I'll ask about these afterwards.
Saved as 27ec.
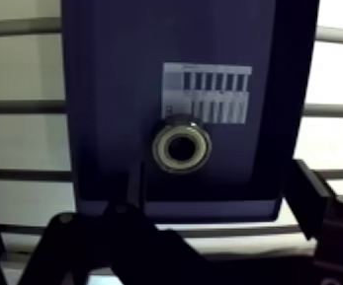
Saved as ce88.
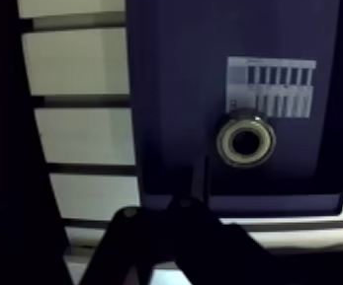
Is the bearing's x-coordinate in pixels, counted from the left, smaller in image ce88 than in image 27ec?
No
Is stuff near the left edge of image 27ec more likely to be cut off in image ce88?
No
